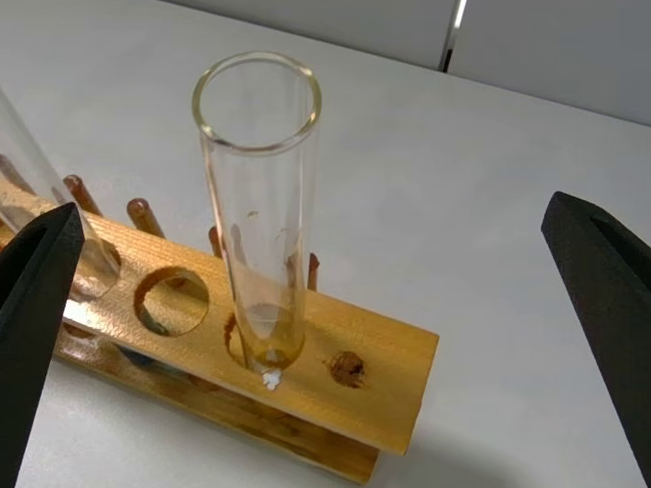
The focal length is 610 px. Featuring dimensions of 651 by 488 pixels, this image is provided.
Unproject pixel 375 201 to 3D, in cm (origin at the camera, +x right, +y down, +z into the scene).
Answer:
(2.3, -2.1, 29.6)

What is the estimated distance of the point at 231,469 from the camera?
235 mm

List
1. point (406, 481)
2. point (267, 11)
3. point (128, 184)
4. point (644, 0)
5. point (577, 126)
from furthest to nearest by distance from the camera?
point (267, 11) > point (577, 126) > point (128, 184) > point (644, 0) > point (406, 481)

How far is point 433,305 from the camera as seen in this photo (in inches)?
10.68

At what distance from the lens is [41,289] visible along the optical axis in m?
0.099

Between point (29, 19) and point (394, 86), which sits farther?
point (29, 19)

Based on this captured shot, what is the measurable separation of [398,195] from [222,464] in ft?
0.486

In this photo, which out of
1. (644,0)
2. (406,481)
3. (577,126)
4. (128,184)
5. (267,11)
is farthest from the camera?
(267,11)

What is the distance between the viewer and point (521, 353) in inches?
10.32

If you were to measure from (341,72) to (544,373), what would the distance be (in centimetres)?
18.6

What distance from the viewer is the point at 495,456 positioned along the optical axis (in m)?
0.242

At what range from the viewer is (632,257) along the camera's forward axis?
0.109m

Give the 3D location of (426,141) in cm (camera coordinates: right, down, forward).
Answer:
(5.1, -5.3, 31.4)

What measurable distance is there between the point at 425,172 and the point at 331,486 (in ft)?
0.508

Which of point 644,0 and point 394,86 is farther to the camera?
point 394,86

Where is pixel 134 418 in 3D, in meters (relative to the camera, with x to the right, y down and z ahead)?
(-0.079, 0.072, 0.243)

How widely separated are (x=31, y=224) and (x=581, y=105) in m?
0.293

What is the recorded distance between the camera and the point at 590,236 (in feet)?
0.377

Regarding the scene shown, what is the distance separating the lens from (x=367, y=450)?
8.96 inches

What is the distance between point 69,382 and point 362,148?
0.587ft

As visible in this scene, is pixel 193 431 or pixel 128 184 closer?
pixel 193 431

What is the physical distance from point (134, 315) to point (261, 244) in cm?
8.4

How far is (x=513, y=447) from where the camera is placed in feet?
0.799
